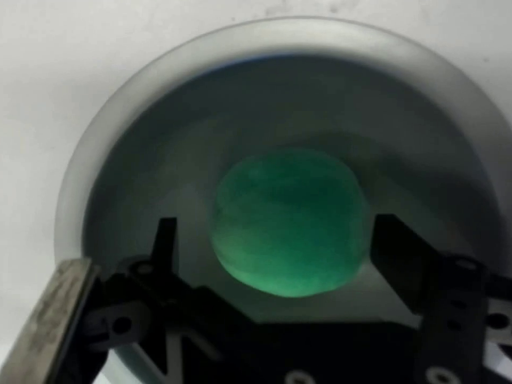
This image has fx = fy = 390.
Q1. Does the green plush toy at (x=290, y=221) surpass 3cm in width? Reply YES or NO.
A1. YES

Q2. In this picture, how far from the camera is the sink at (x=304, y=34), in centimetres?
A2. roughly 12.9cm

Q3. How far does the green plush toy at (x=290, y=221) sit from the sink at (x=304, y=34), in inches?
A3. roughly 2.4in

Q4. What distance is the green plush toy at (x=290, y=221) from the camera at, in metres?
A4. roughly 0.132m

